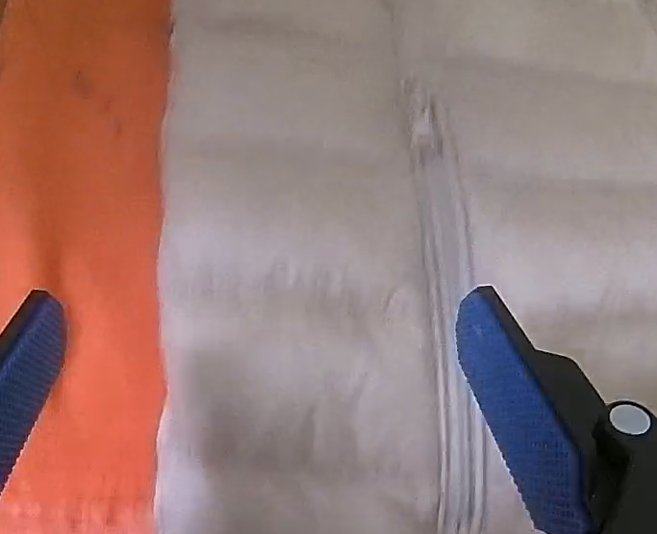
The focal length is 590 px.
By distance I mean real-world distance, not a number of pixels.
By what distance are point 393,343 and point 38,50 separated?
157mm

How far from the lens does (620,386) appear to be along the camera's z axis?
174 mm

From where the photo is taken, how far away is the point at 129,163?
0.606ft

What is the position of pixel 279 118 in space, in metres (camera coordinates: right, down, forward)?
(-0.016, -0.048, 0.189)

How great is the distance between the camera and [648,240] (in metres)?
0.19

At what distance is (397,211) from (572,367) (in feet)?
0.33

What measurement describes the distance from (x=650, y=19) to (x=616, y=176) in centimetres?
9.6

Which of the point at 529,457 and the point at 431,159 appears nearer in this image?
the point at 529,457

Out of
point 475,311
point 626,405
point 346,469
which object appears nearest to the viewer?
point 626,405

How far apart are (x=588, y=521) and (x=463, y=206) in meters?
0.13

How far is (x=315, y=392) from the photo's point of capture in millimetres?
164

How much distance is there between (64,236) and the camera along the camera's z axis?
0.17 meters

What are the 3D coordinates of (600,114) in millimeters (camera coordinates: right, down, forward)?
(106, -53, 207)

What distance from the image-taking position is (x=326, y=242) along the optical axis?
17.8cm

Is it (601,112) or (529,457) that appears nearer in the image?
(529,457)

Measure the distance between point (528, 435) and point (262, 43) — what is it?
160 millimetres

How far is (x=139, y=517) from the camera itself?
0.16 meters

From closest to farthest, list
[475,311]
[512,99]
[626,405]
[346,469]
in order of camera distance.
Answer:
[626,405], [475,311], [346,469], [512,99]

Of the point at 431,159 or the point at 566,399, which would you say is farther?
the point at 431,159

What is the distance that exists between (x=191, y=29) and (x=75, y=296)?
10.1cm

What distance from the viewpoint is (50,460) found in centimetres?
16.0

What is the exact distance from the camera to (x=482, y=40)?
210 mm

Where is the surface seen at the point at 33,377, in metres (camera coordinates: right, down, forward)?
(-0.050, 0.021, 0.093)
